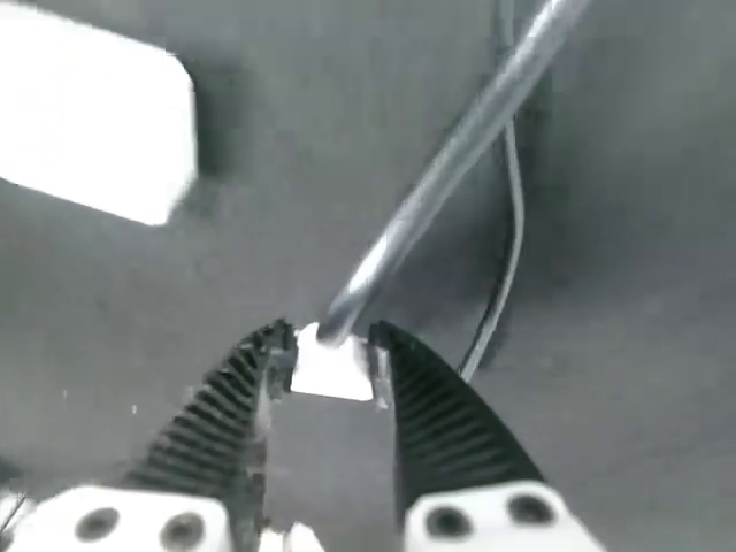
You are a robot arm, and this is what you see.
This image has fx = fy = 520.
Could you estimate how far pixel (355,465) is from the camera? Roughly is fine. I'd say 0.21 m.
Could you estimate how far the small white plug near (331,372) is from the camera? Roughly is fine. I'd say 0.13 m.
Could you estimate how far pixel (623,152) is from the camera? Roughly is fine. I'd say 0.11 m.
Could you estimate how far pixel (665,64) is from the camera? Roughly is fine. I'd say 0.09 m.
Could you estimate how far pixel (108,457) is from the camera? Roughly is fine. I'd say 0.24 m.
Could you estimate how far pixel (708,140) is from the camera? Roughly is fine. I'd say 0.10 m.
